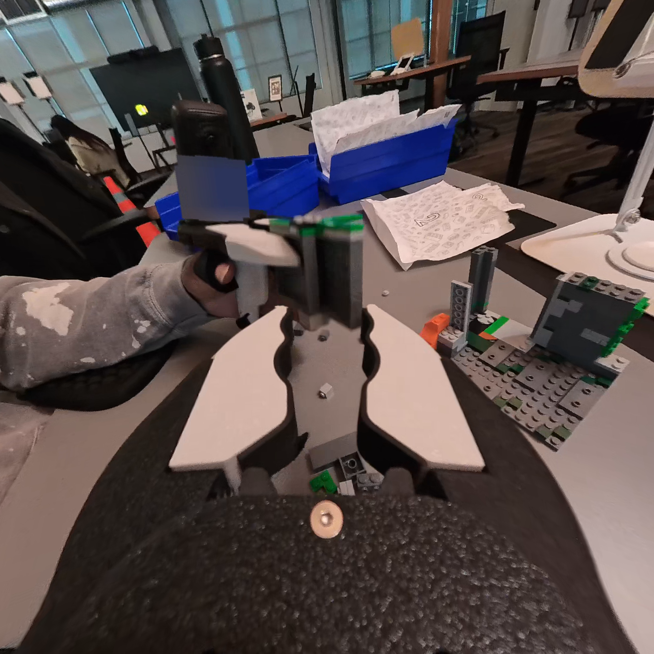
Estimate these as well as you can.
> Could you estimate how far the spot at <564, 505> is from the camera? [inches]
Roughly 2.2 inches.
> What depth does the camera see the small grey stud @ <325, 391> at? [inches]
Roughly 10.0 inches.
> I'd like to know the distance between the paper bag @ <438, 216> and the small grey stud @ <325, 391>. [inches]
Roughly 14.8 inches.
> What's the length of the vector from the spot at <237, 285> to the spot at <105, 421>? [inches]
Roughly 8.6 inches.
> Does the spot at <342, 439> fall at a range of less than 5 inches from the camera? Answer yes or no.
No.
